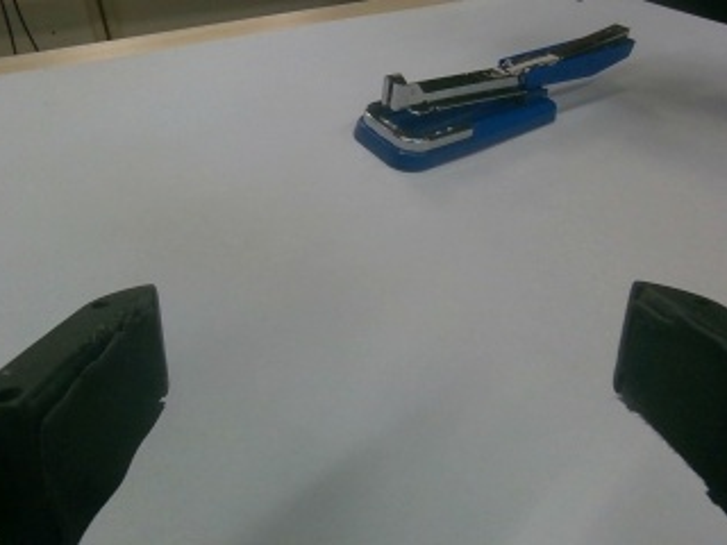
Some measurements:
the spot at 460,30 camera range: 45 centimeters
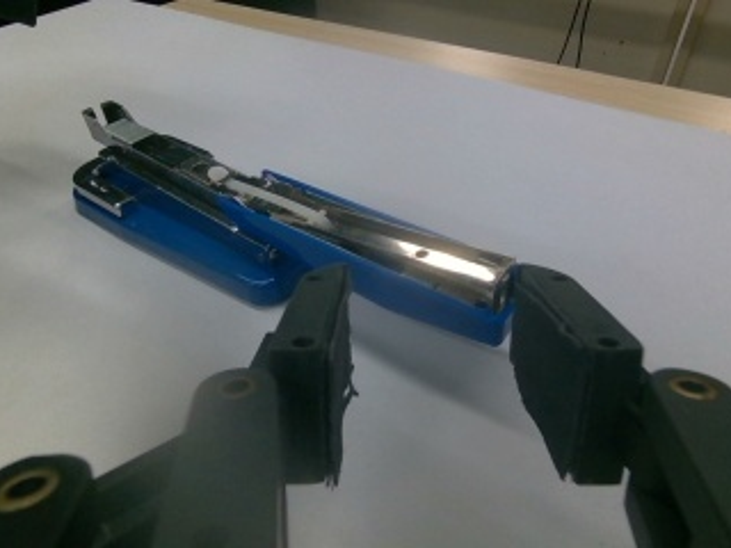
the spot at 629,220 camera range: 21 centimeters
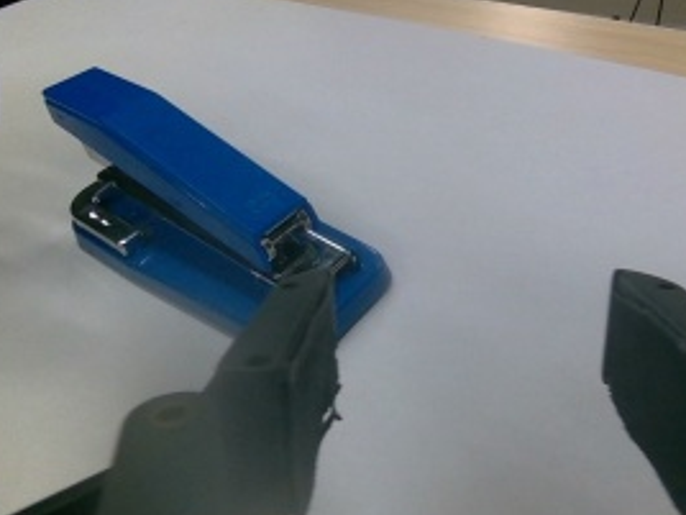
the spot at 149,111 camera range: 20 centimeters
